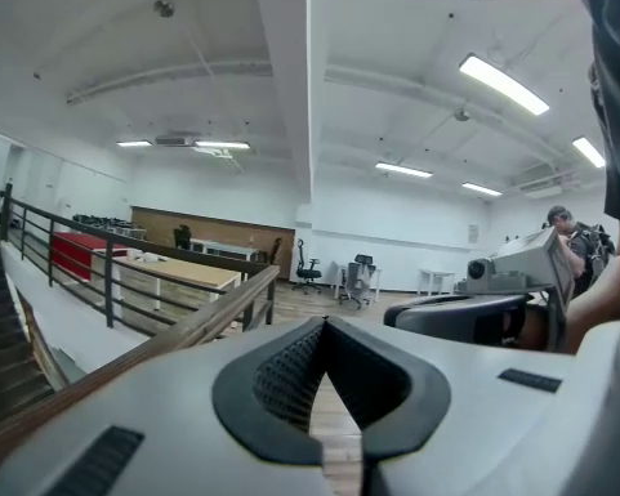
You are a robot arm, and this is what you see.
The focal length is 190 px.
nearer the camera, the spot at (449,153) or the spot at (349,186):
The spot at (449,153)
distant one of the spot at (382,286), the spot at (344,104):
The spot at (382,286)
range to the spot at (313,232):
16 feet
estimated depth of the spot at (406,245):
16 feet
